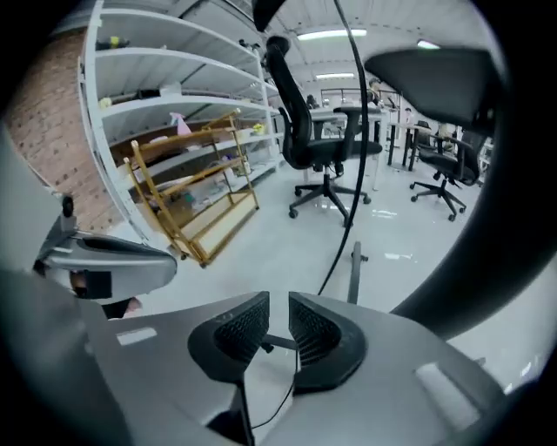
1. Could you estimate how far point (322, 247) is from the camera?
69.5 centimeters, roughly.
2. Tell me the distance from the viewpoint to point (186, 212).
I'd say 78.4 centimeters.
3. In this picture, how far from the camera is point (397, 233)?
67.1 centimeters or so.
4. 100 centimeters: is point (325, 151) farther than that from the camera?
no
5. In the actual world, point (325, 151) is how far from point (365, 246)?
I'd say 55.7 centimeters.
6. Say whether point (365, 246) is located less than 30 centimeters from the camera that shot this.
no
